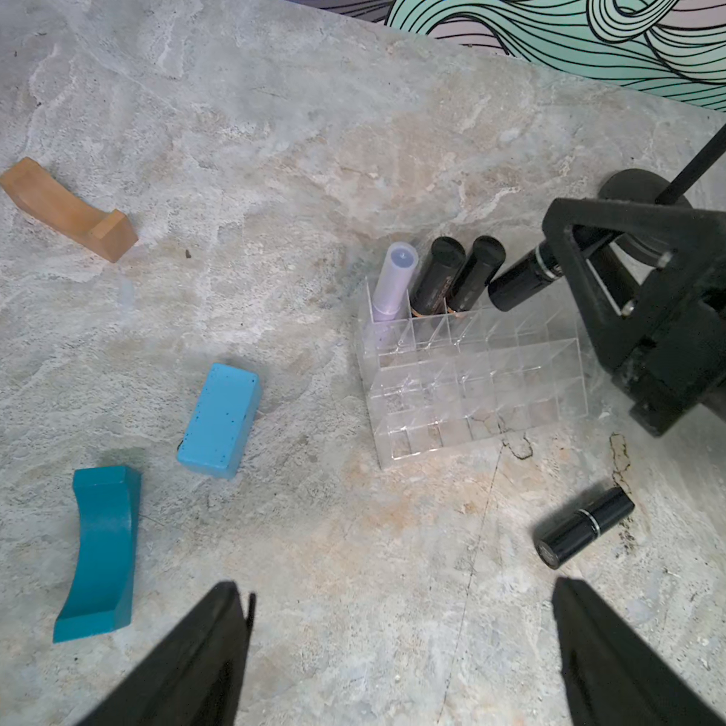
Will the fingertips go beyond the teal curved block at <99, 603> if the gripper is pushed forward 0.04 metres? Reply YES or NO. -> NO
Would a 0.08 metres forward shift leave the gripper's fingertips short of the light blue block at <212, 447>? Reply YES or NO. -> YES
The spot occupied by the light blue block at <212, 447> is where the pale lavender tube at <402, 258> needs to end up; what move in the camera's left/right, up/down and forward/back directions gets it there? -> left 0.106 metres, down 0.095 metres, forward 0.011 metres
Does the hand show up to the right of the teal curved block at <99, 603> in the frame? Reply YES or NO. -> YES
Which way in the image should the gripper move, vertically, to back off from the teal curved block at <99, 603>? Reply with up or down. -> up
